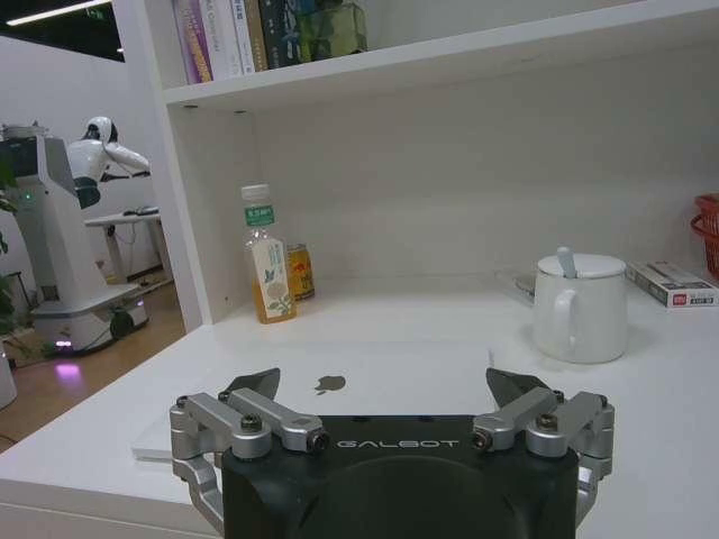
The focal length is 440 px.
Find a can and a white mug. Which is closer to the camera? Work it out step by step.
Can: at (298, 257), depth ≈ 72.5 cm
White mug: at (580, 313), depth ≈ 43.3 cm
Comparison: 43.3 < 72.5
Closer to the camera: white mug
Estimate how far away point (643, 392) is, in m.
0.388
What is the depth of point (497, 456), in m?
0.123
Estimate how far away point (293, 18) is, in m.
0.621
